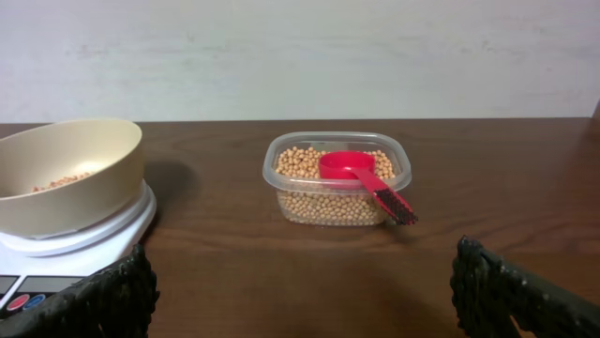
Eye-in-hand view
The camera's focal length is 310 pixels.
jaw tips to the bowl near 57,150 forward along the approach axis: 26.8 cm
sideways alignment to the bowl near 57,150: left 29.3 cm
L/R of the scale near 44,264 w.r.t. gripper: left
the scale approach depth from the jaw tips: 14.8 cm
